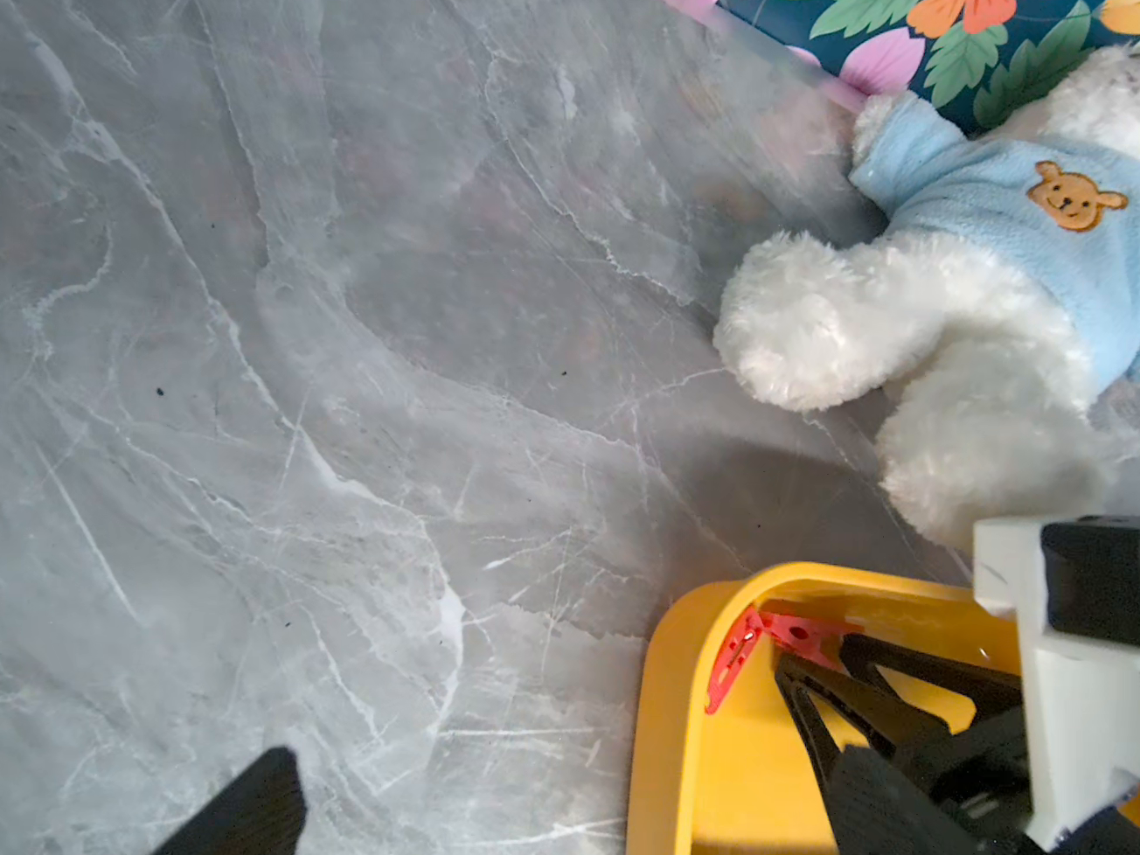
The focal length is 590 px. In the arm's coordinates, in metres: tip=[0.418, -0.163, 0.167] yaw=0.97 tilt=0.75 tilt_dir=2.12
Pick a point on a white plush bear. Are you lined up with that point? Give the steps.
White plush bear: at (1018, 294)
Spot straight below the gripper: (447, 654)
Error right in the picture ≈ 0.233 m
Error up in the picture ≈ 0.143 m
Picture right, in the arm's axes = (cos(yaw), sin(yaw)) = (cos(0.97), sin(0.97)) = (0.565, 0.825)
Picture up, in the arm's axes = (-sin(yaw), cos(yaw)) = (-0.825, 0.565)
Move = error right * picture right + error up * picture up = 0.233 * (0.565, 0.825) + 0.143 * (-0.825, 0.565) = (0.014, 0.273) m
New position = tip + move = (0.418, -0.163) + (0.014, 0.273) = (0.432, 0.110) m
Length of the move = sqrt(0.014^2 + 0.273^2) = 0.273 m
Lined up (within 0.02 m)? 0.273 >= 0.02, so no
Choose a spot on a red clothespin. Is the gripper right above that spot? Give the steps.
Red clothespin: at (802, 636)
Spot straight below the gripper: (447, 654)
Error right in the picture ≈ 0.152 m
Error up in the picture ≈ 0.003 m
Picture right, in the arm's axes = (cos(yaw), sin(yaw)) = (cos(0.97), sin(0.97)) = (0.565, 0.825)
Picture up, in the arm's axes = (-sin(yaw), cos(yaw)) = (-0.825, 0.565)
Move = error right * picture right + error up * picture up = 0.152 * (0.565, 0.825) + 0.003 * (-0.825, 0.565) = (0.083, 0.127) m
New position = tip + move = (0.418, -0.163) + (0.083, 0.127) = (0.501, -0.036) m
Length of the move = sqrt(0.083^2 + 0.127^2) = 0.152 m
Lined up (within 0.02 m)? 0.152 >= 0.02, so no
